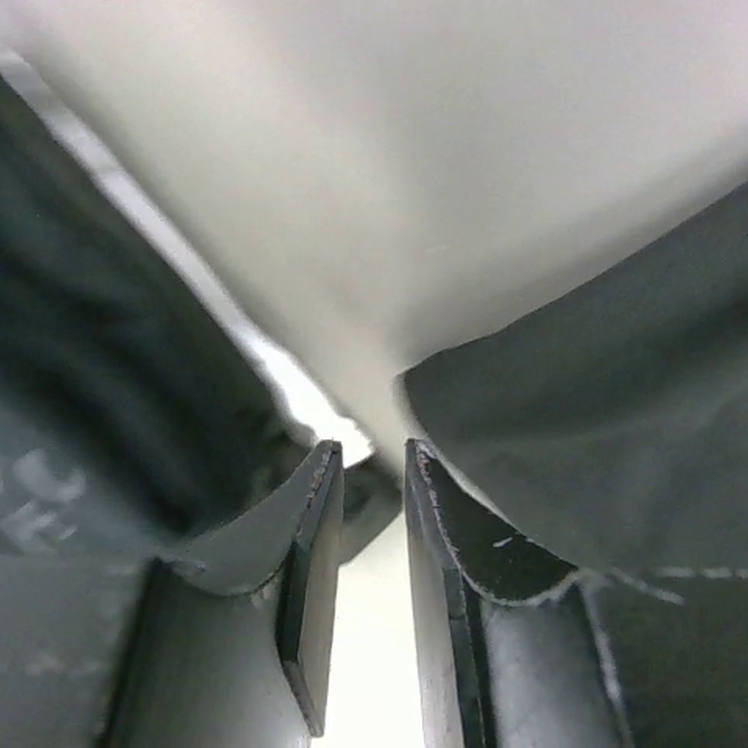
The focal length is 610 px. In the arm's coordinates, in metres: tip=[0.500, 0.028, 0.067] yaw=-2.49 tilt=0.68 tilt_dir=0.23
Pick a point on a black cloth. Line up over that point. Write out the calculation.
Black cloth: at (663, 419)
Going straight down, the gripper lands at: (434, 396)
Error right in the image ≈ 0.056 m
Error up in the image ≈ 0.016 m, after correcting for the viewing angle (in raw pixels, the point is below the landing spot)
Image right, in the arm's axes = (cos(yaw), sin(yaw)) = (cos(-2.49), sin(-2.49)) = (-0.795, -0.606)
Image up, in the arm's axes = (-sin(yaw), cos(yaw)) = (0.606, -0.795)
Move = error right × image right + error up × image up = 0.056 × (-0.795, -0.606) + 0.016 × (0.606, -0.795) = (-0.035, -0.047) m
Target = tip + move = (0.500, 0.028) + (-0.035, -0.047) = (0.465, -0.019) m
Length of the move = √((-0.035)² + (-0.047)²) = 0.059 m
Lined up before moving (within 0.02 m)? 0.059 ≥ 0.02, so no
